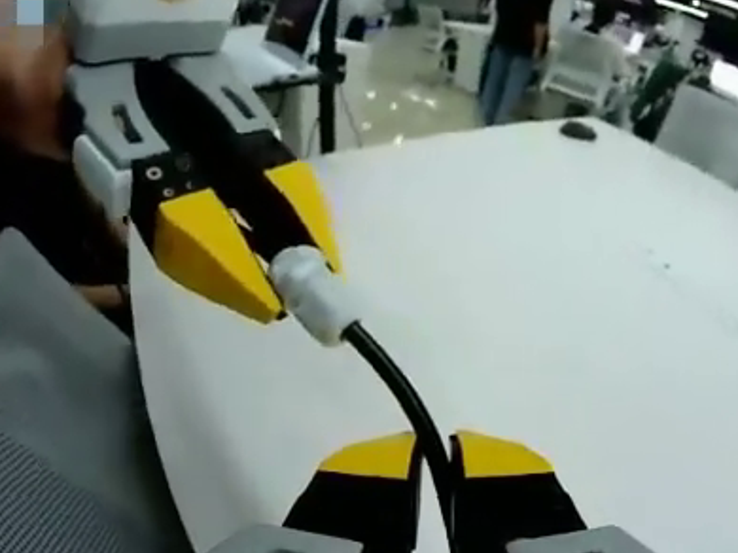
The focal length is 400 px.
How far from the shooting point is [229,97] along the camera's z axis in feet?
0.514

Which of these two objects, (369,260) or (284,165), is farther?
(369,260)

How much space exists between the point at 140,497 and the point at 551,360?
1.182 feet

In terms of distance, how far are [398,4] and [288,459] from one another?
20.181 ft

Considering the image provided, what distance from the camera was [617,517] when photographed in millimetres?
206

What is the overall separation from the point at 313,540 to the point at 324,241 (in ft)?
0.313

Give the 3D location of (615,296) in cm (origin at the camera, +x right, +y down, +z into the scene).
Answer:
(27.8, 2.8, 39.3)

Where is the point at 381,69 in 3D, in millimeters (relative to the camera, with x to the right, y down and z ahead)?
(98, -2533, 4454)

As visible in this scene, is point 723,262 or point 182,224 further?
point 723,262

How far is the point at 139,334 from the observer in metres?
0.344

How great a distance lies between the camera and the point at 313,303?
4.56 inches

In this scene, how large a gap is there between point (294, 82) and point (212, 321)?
1.282 feet

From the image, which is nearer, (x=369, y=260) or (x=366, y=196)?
(x=369, y=260)

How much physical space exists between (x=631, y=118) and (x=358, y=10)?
13.743 ft

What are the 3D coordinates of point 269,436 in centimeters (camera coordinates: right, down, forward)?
(-7.6, 11.9, 27.7)

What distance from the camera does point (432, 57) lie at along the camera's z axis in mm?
4223

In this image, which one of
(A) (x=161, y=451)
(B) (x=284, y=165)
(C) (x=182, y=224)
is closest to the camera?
(C) (x=182, y=224)

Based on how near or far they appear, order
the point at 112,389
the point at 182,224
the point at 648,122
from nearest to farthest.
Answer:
1. the point at 182,224
2. the point at 112,389
3. the point at 648,122

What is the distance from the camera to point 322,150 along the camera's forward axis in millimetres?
807

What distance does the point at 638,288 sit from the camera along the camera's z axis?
0.402m

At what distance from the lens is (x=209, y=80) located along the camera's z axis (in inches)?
6.06

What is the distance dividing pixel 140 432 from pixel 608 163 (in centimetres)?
89.5

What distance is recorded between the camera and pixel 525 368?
32.4 centimetres
